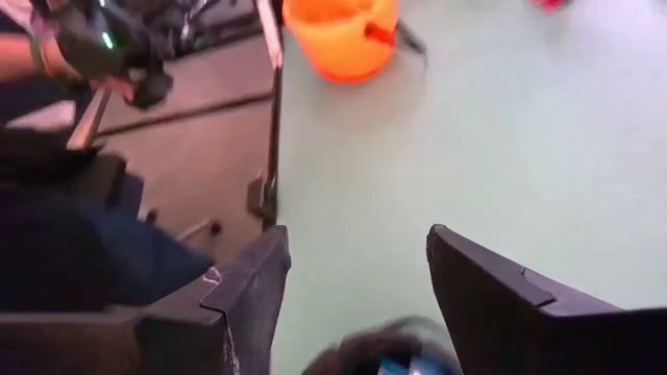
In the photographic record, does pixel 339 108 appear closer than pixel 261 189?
No

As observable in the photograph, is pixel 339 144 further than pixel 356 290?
Yes

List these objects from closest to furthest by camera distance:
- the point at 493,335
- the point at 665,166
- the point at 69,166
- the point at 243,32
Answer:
the point at 493,335 < the point at 665,166 < the point at 243,32 < the point at 69,166

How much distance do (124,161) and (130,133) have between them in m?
1.191

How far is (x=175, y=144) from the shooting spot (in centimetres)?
194.1

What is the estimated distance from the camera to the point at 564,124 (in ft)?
1.507

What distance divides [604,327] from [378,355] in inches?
14.46

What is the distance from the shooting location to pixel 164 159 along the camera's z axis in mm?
1909

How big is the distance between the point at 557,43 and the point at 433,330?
1.558ft

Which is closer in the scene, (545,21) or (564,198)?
(564,198)

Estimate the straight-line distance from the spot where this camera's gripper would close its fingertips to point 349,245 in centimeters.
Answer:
36.2

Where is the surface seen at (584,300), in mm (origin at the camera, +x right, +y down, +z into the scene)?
(47, 21, 62)

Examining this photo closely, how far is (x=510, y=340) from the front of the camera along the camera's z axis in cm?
6.6

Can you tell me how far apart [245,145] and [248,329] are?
5.854 feet

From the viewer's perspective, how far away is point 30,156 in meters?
1.039

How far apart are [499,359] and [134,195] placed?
1256 millimetres

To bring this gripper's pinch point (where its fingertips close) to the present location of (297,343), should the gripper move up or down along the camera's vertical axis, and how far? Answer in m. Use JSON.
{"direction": "down", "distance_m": 0.177}

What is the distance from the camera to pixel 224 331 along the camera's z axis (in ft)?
0.183

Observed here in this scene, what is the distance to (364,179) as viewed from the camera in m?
0.506

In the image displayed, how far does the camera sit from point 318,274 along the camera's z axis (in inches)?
18.09

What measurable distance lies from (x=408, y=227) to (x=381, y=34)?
0.951 ft

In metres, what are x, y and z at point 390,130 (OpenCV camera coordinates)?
(0.091, -0.090, 0.534)

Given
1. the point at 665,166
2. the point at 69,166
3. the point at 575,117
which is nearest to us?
the point at 665,166

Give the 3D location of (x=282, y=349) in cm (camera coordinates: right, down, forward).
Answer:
(-6.2, 20.5, 42.7)

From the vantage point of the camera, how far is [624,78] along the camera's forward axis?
46.5cm

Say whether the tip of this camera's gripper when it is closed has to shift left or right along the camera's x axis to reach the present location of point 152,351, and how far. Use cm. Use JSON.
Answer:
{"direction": "left", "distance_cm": 3.0}

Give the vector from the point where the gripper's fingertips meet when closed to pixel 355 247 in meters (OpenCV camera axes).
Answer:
(0.022, 0.062, 0.353)
